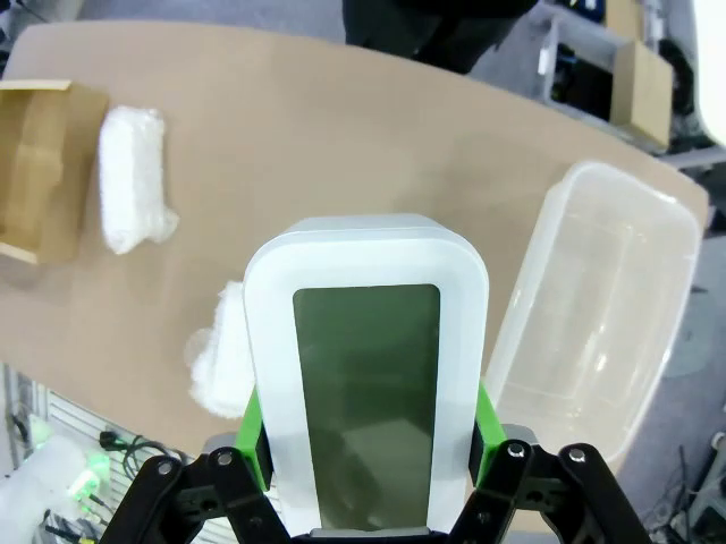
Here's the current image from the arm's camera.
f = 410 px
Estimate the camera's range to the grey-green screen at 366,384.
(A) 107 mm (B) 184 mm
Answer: (A) 107 mm
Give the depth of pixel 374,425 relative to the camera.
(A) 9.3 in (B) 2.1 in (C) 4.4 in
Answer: (C) 4.4 in
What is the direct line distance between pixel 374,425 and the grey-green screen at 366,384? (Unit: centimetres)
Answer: 1.4 cm
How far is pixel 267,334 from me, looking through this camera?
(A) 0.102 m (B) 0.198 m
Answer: (A) 0.102 m
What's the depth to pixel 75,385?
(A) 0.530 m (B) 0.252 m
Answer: (A) 0.530 m
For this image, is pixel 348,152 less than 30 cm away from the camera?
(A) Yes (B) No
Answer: (B) No
